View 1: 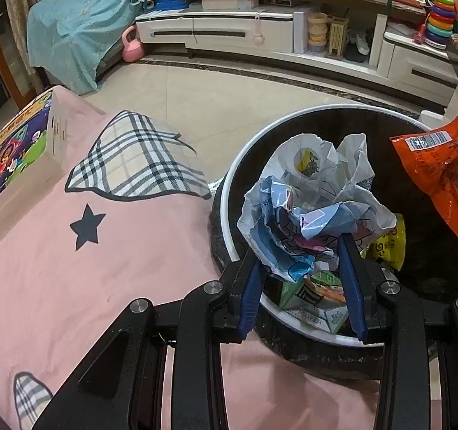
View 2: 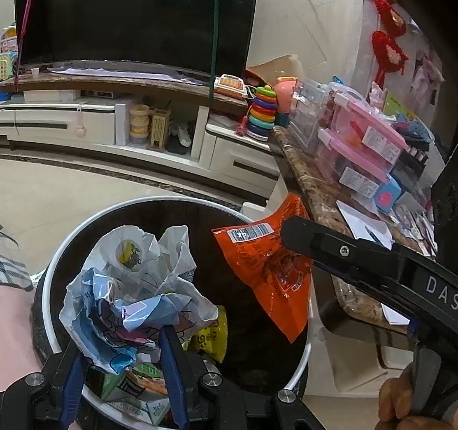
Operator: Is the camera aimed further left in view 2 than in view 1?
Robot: no
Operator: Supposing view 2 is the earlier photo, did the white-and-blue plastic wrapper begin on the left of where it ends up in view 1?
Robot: yes
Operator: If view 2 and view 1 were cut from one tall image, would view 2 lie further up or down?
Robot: up
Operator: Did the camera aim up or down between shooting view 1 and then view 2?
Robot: up
